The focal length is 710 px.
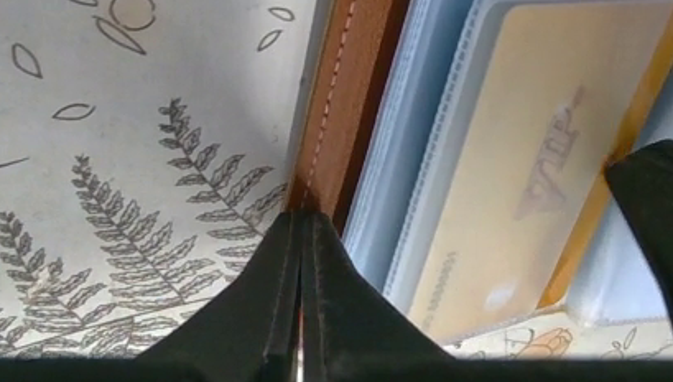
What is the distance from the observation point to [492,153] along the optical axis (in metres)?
0.148

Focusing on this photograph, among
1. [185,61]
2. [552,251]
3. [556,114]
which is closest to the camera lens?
[185,61]

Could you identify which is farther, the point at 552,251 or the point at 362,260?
the point at 552,251

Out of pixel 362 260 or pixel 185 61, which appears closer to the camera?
pixel 185 61

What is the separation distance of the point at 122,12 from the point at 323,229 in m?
0.052

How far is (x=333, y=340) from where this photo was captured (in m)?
0.083

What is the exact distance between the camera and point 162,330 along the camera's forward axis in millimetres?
159

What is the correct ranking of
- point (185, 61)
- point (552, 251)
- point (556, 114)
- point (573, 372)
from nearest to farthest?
point (573, 372)
point (185, 61)
point (556, 114)
point (552, 251)

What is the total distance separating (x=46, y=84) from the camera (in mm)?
116

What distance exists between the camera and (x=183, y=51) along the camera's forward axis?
121 mm

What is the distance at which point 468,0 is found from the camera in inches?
4.90

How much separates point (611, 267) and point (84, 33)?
0.464 ft

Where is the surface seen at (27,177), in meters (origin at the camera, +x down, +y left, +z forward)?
(-0.003, 0.056, 0.126)

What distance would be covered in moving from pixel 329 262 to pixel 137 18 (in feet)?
0.168

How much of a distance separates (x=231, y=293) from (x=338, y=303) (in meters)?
0.015

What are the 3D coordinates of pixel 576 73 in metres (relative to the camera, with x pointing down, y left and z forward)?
(-0.024, -0.048, 0.142)

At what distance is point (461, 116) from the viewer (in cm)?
13.9

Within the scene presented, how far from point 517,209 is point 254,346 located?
0.097 metres

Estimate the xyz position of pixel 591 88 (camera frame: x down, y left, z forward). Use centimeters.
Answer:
(-2.1, -5.2, 14.6)

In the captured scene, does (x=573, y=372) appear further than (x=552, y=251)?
No

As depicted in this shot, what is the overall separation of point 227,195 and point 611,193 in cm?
9.2

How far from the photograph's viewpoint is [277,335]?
0.278 feet

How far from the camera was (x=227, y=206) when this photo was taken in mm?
145
